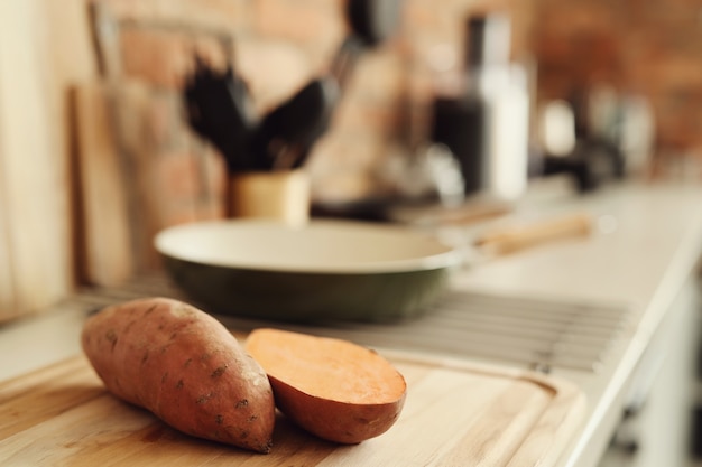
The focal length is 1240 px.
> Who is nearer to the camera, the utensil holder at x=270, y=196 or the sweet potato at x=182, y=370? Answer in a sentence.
The sweet potato is closest.
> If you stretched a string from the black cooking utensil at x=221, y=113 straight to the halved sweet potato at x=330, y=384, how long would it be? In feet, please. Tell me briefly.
Around 1.9 feet, point to point.
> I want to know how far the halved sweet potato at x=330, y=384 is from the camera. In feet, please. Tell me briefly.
Roughly 2.8 feet.
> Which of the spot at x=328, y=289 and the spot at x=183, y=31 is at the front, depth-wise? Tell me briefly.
Should be the spot at x=328, y=289.
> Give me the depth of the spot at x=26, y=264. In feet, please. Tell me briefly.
Somewhere near 3.8 feet.
